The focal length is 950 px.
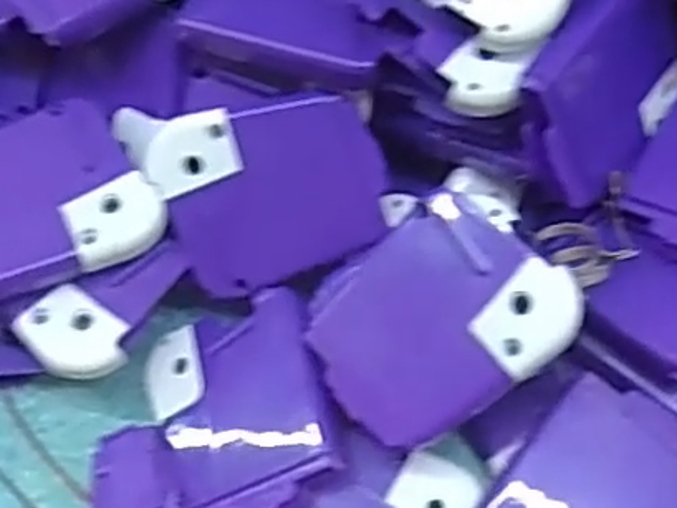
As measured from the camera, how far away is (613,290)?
249 mm

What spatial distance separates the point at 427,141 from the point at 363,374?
0.250ft

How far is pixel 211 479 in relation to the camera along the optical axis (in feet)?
0.855

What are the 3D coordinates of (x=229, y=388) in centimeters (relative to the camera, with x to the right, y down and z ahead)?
(-3.1, 3.8, 26.8)

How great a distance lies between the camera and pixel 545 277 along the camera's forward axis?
0.776 feet

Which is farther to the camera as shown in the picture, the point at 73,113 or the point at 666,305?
the point at 73,113

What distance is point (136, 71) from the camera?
280 millimetres

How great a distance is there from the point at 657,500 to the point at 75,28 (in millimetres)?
202

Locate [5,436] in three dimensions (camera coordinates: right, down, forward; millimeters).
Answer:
(-99, 54, 287)

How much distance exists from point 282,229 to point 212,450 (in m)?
0.065

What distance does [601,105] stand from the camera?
24.8cm

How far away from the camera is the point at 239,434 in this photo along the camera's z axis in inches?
10.30

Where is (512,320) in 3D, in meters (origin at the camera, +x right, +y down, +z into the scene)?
(0.044, 0.017, 0.236)

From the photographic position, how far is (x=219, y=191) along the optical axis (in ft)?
0.884

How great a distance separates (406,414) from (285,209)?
69 mm

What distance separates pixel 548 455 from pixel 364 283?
67 millimetres

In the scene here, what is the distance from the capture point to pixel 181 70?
0.904 feet

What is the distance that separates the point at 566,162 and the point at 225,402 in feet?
0.374

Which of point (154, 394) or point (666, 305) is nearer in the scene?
point (666, 305)

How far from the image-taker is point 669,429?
24.9cm
